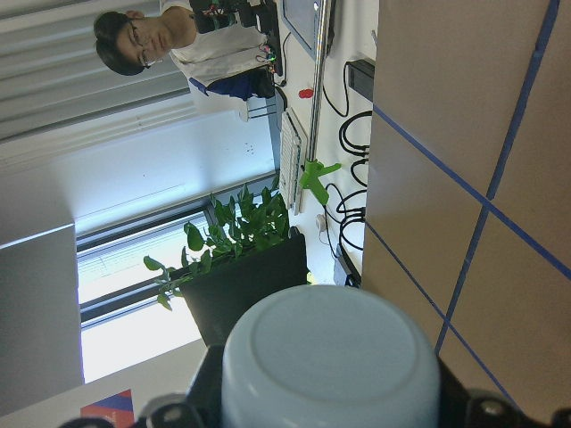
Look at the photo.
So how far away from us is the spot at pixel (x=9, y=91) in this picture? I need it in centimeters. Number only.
303.3
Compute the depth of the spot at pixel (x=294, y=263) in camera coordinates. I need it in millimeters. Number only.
1058
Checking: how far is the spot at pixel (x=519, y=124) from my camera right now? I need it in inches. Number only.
14.9
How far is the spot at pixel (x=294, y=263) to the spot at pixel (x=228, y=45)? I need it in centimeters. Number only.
85.2
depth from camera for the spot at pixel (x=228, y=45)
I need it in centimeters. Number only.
145.6
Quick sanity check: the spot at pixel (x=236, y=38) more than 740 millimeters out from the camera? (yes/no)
Yes
